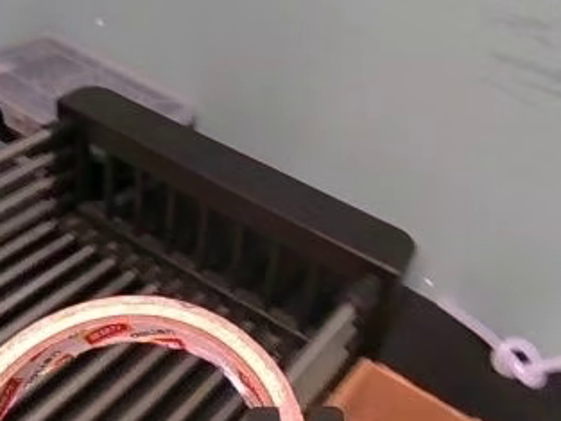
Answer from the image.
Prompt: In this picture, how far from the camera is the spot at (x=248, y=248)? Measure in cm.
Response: 37.9 centimeters.

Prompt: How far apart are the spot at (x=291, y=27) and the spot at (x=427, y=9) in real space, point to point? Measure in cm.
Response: 8.9 centimeters.

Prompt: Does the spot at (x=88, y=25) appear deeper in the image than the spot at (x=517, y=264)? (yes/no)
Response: Yes.

